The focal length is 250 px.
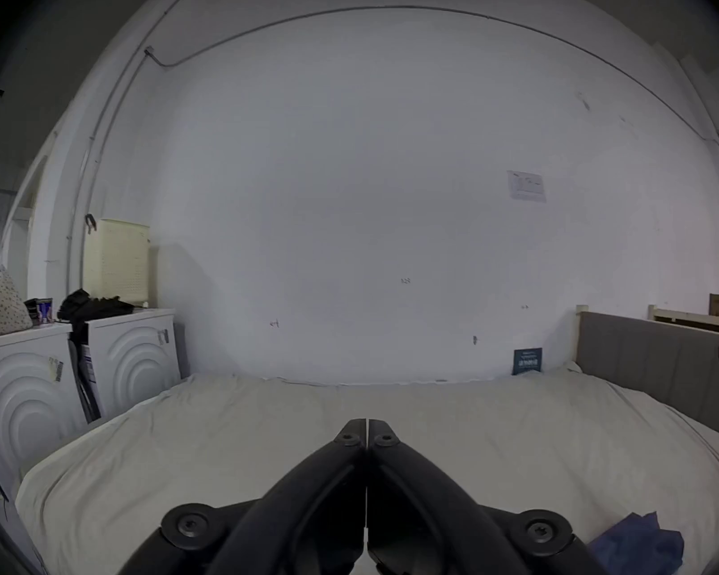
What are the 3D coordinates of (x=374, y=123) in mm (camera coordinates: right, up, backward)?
(67, 863, -1164)

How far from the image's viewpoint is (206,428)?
607 mm

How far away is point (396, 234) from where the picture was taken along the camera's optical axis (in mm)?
1154

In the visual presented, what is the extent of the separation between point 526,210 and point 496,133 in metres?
0.46

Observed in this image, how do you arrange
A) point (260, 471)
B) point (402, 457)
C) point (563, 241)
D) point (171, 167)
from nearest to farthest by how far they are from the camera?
point (402, 457) < point (260, 471) < point (563, 241) < point (171, 167)

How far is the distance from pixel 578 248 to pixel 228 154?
6.702ft

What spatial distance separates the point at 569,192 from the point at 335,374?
5.355ft

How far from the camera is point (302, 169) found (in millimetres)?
1200

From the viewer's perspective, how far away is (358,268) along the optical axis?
117.1 centimetres

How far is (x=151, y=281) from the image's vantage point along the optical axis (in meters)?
1.31

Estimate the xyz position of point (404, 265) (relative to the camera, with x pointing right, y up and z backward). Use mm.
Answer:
(206, 103, -1150)

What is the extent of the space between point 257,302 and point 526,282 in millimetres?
1352

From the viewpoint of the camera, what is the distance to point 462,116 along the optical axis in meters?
1.12

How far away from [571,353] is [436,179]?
1144 millimetres

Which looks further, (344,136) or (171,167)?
(171,167)

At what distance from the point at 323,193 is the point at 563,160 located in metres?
1.39

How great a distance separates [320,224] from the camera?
3.901ft

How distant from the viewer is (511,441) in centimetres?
51.5

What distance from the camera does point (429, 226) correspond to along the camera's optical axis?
1.14 meters

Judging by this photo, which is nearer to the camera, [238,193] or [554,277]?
[554,277]

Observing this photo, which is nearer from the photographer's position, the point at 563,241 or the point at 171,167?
the point at 563,241

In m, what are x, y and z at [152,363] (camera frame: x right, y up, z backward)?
(-1.027, -0.349, -0.952)

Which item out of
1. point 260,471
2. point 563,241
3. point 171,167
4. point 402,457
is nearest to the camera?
point 402,457
